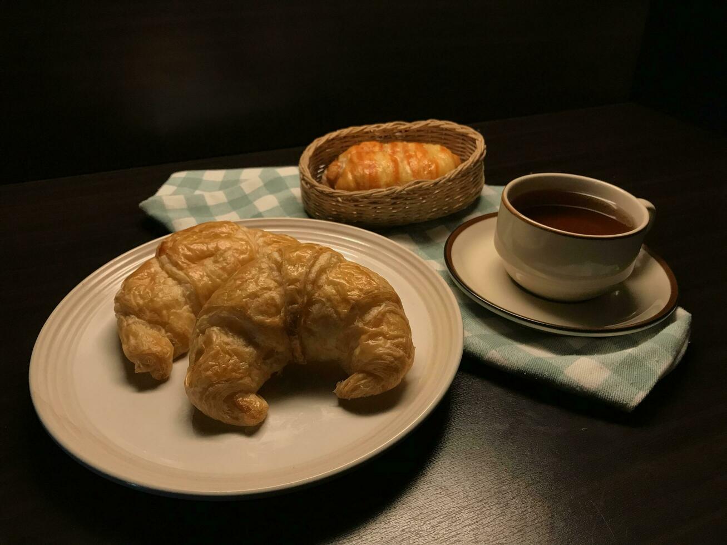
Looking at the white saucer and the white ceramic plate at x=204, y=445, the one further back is the white saucer.
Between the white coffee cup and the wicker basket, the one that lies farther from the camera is the wicker basket.
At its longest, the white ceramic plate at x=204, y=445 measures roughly 24.8 centimeters.
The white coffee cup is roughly 9.8 centimeters across.
